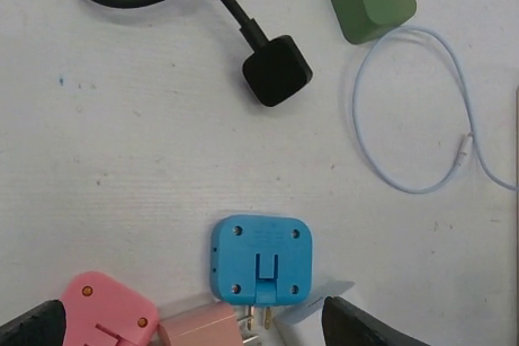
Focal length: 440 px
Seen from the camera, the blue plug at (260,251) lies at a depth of 0.27 metres.
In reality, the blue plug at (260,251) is 0.07 metres wide.
